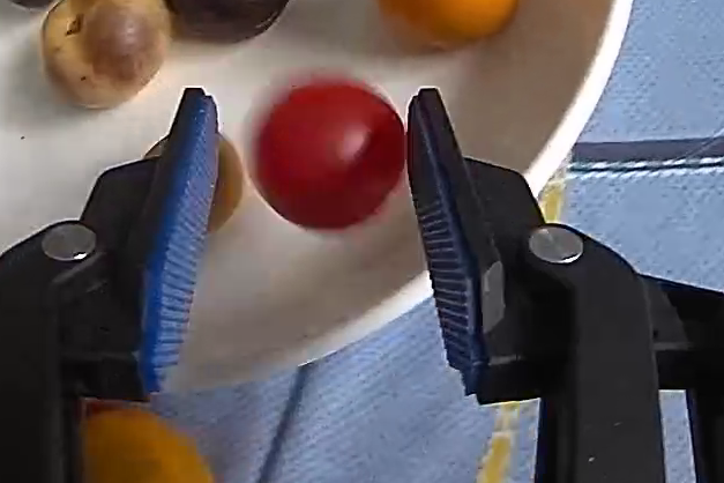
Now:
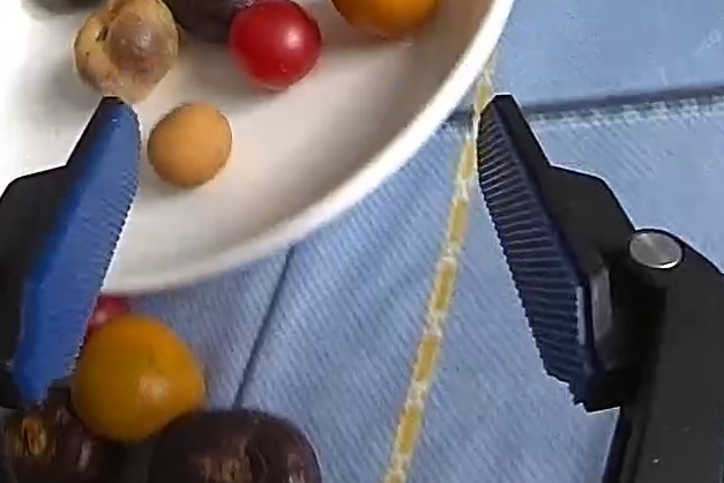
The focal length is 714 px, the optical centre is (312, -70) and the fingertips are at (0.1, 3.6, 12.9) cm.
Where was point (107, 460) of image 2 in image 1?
out of view
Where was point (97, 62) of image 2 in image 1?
[68, 62]
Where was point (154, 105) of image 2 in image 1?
[136, 119]
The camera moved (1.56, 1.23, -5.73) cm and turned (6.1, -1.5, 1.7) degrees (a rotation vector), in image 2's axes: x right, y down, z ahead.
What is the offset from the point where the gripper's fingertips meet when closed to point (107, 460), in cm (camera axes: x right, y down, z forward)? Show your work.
In image 1: out of view, so can't triangulate
Estimated depth ~ 15.5 cm
Right of the camera ~ -5.8 cm
Down from the camera ~ 15.0 cm
From the fingertips = (right, down, depth) - fingertips = (-5.8, 15.0, 15.5) - (0.1, 3.6, 12.9) = (-5.9, 11.4, 2.6) cm
Between the fingers? no
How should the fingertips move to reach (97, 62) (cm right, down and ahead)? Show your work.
In image 1: (68, 62)
Lens distortion: large, but it has little effect on this depth
Without the rotation = (68, 62) rotated by (-6.1, 1.5, -1.7) degrees = (88, 148)
Shift in y = 148 - 62 = 86 px
Pixels from centre = 148 - (-70) = 218 px
Depth = (focal length * move down - pixels from centre * move ahead) / shift = (714 * 1.23 - 218 * (-5.73)) / 86 = (878.22 - (-1249.14)) / 86 = 2127.36 / 86 = 24.7 cm
Right of the camera ~ -7.8 cm
Down from the camera ~ 4.8 cm
From the fingertips = (right, down, depth) - fingertips = (-7.8, 4.8, 24.7) - (0.1, 3.6, 12.9) = (-7.9, 1.2, 11.8) cm
Between the fingers? no
